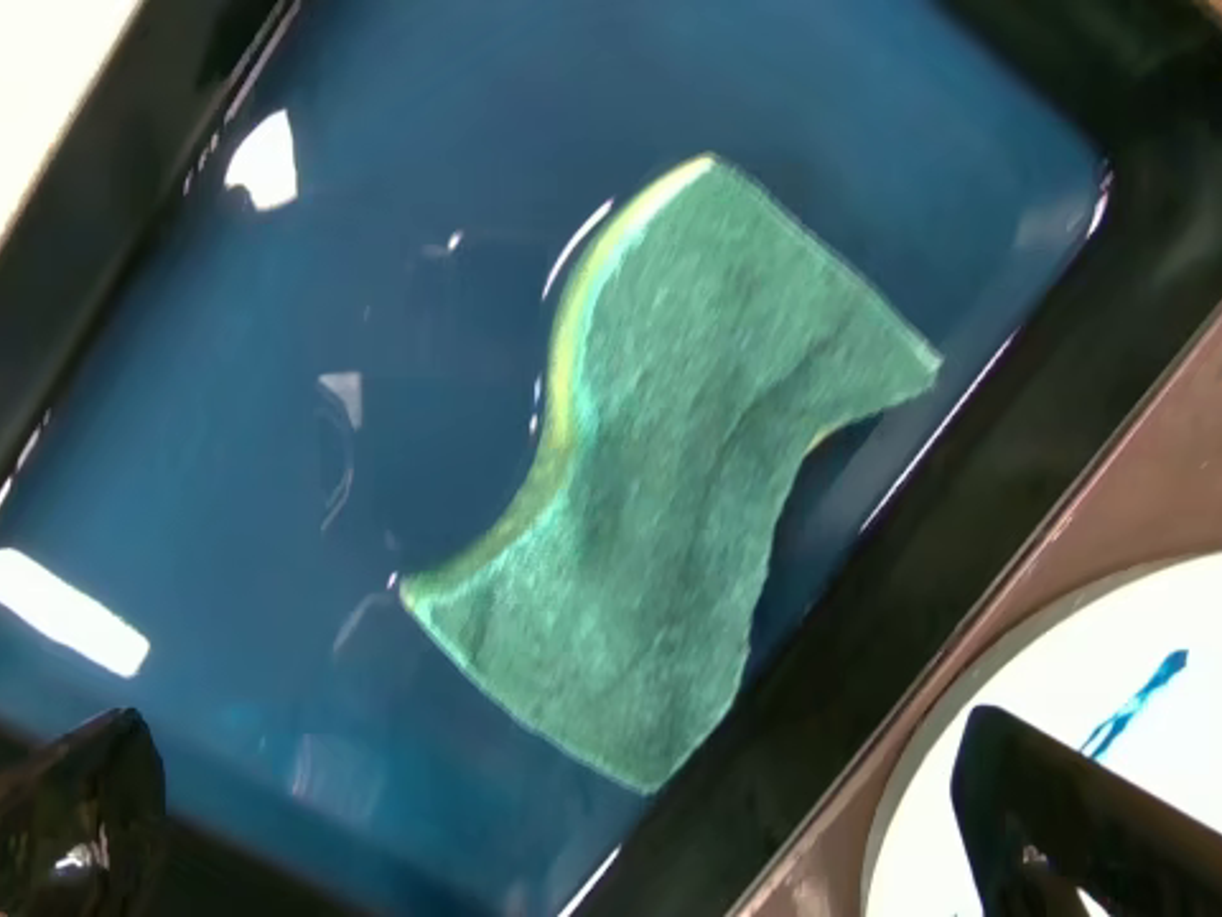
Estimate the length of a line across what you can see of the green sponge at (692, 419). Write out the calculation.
True span: about 11.0 cm
Edge pixels: (510, 713), (808, 235)
Apparent span = sqrt((808 - 510)^2 + (713 - 235)^2) = 563 px
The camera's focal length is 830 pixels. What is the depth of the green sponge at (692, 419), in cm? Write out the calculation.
Depth = focal length * true span / apparent span = 830 * 11.0 / 563 = 16.2 cm
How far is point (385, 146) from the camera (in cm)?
17.6
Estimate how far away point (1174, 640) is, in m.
0.213
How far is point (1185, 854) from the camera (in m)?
0.063
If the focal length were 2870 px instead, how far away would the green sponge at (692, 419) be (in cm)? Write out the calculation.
Depth = focal length * true span / apparent span = 2870 * 11.0 / 563 = 56.1 cm
